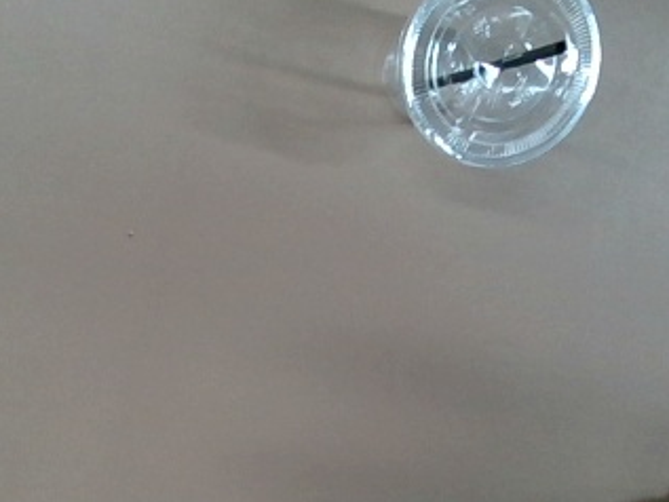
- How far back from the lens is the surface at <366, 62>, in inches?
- That's 21.7 inches.
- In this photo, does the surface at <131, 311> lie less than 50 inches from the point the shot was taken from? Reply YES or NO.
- YES
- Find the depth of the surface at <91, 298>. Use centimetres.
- Looks like 54.7 centimetres.
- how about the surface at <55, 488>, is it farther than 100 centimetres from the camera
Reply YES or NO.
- NO
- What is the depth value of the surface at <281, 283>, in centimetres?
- 56.6 centimetres.
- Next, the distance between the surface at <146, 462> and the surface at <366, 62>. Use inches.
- My estimate is 12.4 inches.
